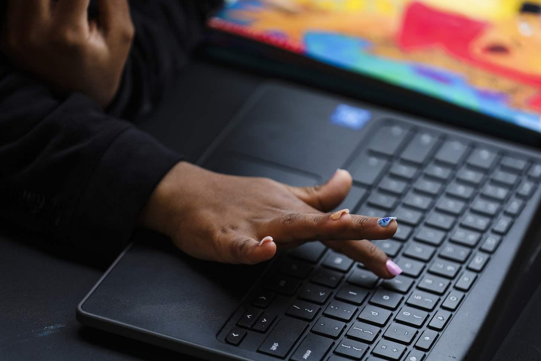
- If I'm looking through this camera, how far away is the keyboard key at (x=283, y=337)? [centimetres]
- approximately 53.0 centimetres
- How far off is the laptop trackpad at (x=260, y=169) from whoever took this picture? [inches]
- approximately 25.0 inches
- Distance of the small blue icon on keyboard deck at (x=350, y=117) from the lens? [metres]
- approximately 0.670 metres
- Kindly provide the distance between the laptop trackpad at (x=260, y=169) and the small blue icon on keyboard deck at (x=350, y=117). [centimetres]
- approximately 7.1 centimetres
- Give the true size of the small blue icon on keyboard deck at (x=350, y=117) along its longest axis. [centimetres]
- approximately 2.4 centimetres
